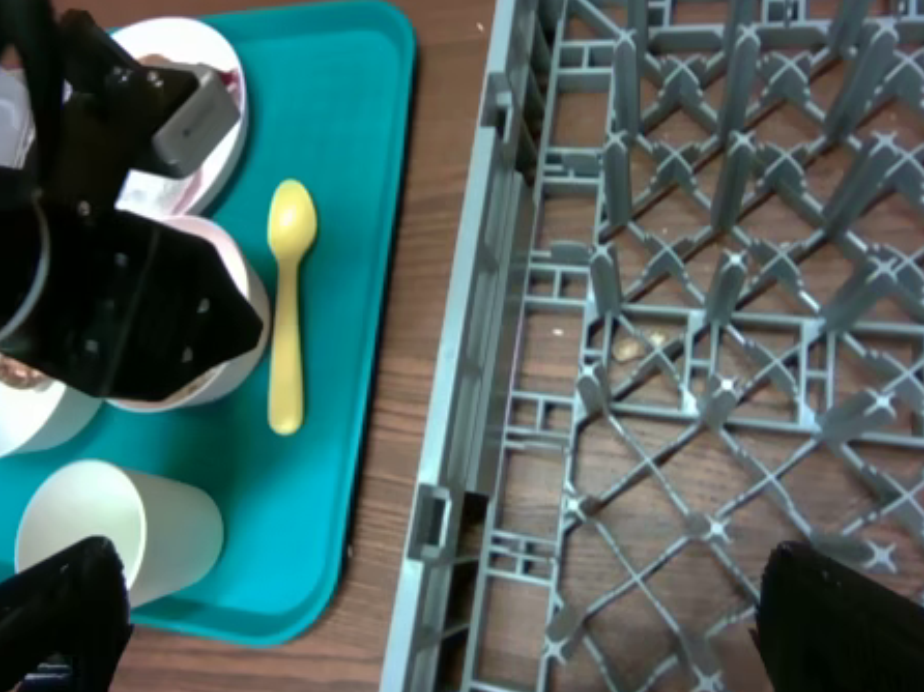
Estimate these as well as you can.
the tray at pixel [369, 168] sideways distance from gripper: 1.9 inches left
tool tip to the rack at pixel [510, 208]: 10.2 inches
